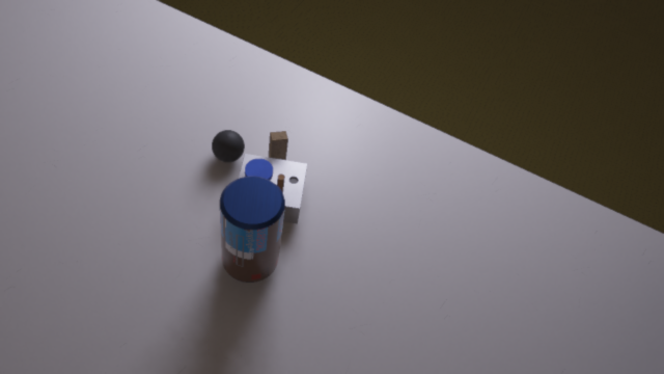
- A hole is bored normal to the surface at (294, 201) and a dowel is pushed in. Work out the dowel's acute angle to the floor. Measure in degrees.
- 90°
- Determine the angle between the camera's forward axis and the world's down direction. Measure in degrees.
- 37°
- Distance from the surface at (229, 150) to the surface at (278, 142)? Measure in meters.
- 0.06 meters
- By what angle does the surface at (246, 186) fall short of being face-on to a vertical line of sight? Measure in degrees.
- 0°
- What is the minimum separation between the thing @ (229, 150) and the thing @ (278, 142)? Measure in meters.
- 0.03 meters
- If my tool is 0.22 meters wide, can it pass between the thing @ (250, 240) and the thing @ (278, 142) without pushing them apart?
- no
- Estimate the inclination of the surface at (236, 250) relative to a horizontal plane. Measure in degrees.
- 90°
